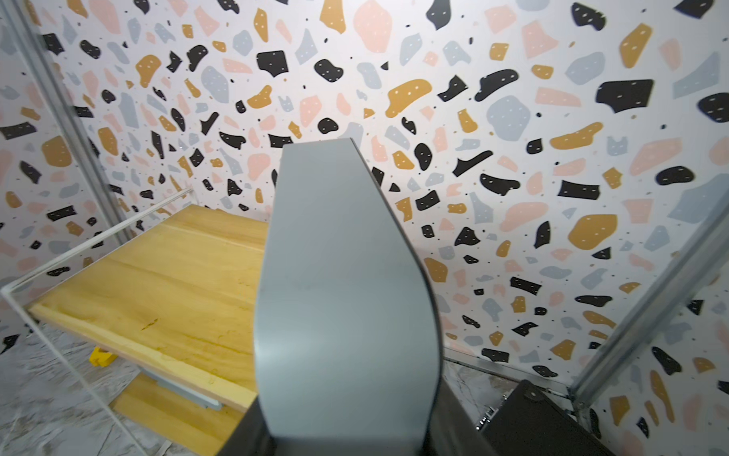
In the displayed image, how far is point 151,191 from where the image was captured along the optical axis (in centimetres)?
66.8

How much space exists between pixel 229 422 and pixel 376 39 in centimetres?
51.2

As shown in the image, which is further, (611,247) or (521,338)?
(521,338)

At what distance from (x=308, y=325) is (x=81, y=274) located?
1.193ft

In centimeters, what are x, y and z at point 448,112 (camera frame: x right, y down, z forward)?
(12.3, -15.8, 39.6)

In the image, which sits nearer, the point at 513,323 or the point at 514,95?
the point at 514,95

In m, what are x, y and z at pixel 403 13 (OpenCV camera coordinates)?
(0.051, -0.267, 0.356)

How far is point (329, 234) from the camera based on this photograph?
3.12 inches

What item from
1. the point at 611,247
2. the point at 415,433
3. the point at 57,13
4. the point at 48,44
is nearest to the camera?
the point at 415,433

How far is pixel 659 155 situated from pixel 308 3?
505mm

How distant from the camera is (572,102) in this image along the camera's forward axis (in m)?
0.350

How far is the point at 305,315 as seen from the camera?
6.1 centimetres

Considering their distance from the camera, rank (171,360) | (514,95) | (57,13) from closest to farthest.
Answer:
(171,360) < (514,95) < (57,13)

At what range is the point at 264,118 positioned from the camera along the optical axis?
490mm

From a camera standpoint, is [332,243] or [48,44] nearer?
[332,243]

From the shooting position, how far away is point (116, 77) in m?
0.528

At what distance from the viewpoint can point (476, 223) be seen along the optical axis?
47.5 cm

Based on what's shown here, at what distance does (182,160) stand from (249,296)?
483 millimetres

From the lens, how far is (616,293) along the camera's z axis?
0.463 metres

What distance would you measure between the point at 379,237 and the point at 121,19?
27.14 inches

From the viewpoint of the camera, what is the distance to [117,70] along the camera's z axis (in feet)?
1.708

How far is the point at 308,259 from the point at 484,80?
15.46 inches

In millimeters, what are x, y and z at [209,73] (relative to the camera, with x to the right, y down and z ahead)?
(-282, -261, 474)
